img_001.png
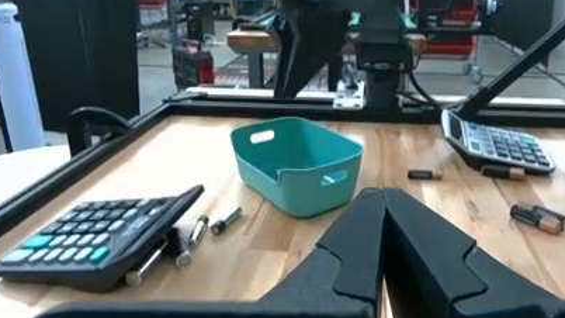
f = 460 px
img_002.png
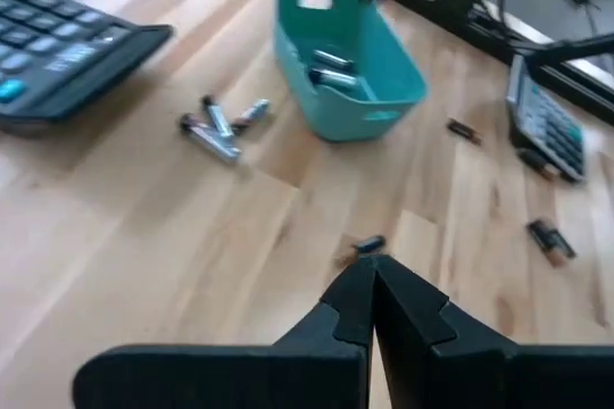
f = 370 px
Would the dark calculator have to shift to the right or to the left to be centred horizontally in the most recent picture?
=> Left
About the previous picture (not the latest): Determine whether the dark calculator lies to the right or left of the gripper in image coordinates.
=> Left
